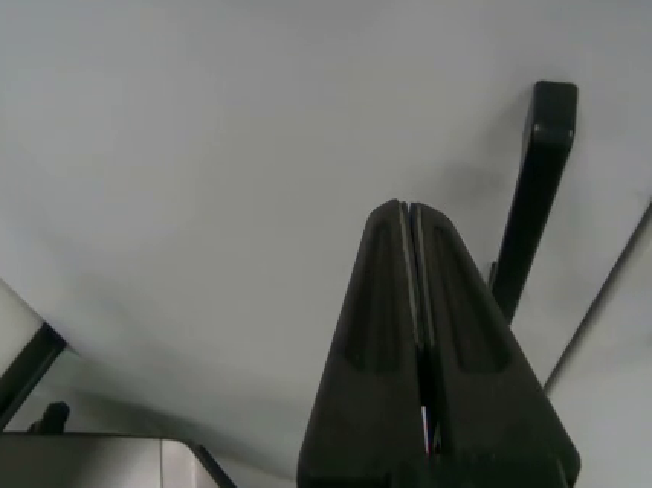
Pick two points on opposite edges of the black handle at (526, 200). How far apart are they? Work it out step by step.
Physical size ≈ 1.0 cm
Edge pixels: (513, 197), (550, 206)
Size in the image = sqrt((550 - 513)^2 + (206 - 197)^2) = 38 px
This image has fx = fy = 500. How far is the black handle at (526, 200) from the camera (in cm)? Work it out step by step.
Depth = focal length * physical size / size in the image = 500 * 1.0 / 38 = 13.2 cm
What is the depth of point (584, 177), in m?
0.16
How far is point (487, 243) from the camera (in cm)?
19.3
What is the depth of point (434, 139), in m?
0.16
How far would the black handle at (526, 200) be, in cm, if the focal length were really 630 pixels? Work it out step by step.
Depth = focal length * physical size / size in the image = 630 * 1.0 / 38 = 16.6 cm
